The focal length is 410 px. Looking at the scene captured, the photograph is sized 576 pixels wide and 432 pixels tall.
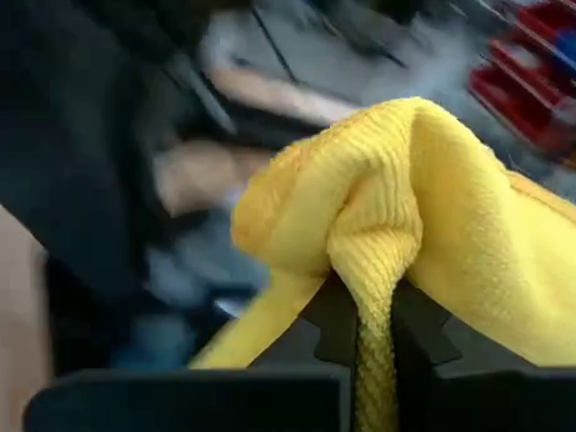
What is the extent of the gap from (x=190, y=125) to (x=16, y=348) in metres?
0.263

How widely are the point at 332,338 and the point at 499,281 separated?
0.044m

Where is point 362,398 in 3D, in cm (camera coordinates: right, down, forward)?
(1.4, 3.3, 7.2)

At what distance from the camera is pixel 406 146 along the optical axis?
0.086m

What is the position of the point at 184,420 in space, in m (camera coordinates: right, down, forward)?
(-0.009, 0.017, 0.035)

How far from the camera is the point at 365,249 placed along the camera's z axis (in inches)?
3.19

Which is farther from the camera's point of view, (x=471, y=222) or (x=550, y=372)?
(x=471, y=222)

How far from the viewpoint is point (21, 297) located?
0.783 feet

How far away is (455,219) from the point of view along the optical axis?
86 mm

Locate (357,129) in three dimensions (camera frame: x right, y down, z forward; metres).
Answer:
(0.015, -0.019, 0.086)

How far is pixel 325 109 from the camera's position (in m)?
0.630

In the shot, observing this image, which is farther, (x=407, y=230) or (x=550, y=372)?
(x=407, y=230)

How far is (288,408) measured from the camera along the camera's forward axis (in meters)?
0.034

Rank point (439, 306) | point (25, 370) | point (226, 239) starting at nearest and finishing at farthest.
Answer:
1. point (439, 306)
2. point (25, 370)
3. point (226, 239)

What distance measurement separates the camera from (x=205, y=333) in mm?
269

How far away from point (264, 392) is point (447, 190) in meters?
0.068

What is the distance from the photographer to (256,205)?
95 millimetres

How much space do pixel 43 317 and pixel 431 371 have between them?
23.9 centimetres

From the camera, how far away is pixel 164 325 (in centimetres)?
26.2

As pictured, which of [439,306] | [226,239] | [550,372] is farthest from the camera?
[226,239]

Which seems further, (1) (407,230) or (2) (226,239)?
(2) (226,239)

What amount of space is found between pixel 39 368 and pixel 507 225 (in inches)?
9.13
